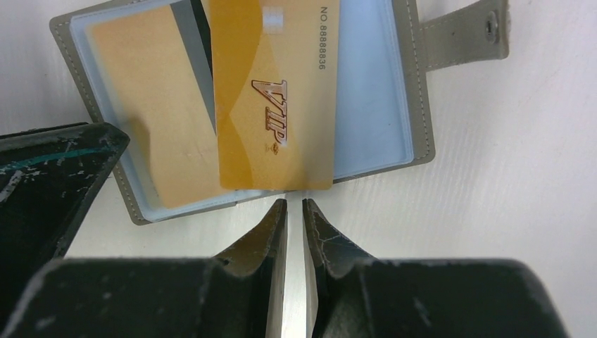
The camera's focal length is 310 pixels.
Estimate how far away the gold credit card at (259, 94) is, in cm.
13.7
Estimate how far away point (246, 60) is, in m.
0.130
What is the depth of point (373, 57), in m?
0.136
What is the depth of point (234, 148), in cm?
14.0
